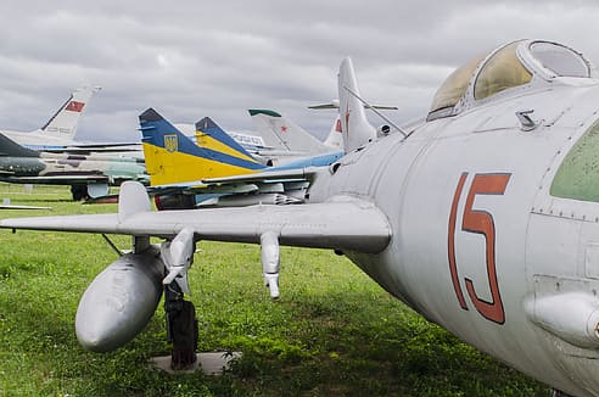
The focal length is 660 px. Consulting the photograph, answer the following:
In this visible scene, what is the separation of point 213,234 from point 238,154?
60.3ft

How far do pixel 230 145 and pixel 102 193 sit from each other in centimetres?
1147

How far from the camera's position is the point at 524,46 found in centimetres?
425

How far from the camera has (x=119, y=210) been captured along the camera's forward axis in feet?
19.6

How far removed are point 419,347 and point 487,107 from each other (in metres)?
3.96

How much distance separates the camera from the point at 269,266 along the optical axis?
4.13m

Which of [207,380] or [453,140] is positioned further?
[207,380]

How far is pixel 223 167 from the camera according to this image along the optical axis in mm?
21812

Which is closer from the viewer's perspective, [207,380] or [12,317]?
[207,380]

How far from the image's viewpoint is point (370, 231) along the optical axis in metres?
4.23

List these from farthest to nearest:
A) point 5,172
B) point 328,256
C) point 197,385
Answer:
point 5,172, point 328,256, point 197,385

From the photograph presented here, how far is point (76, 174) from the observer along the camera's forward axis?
3227cm

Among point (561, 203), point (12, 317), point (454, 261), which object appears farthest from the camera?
point (12, 317)

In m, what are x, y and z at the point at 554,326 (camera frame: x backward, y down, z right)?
(-2.34, 0.48, 0.96)

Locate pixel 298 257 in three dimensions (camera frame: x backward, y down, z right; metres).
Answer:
(-14.80, 1.33, 0.01)

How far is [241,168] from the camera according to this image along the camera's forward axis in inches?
875

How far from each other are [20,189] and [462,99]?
169 feet

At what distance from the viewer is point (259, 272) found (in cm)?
1255

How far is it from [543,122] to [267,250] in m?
1.98

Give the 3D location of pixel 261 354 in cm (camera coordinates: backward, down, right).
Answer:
(-709, 168, -40)

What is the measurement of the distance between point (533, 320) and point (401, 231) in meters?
1.56

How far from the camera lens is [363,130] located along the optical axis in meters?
8.51

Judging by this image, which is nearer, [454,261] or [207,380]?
[454,261]
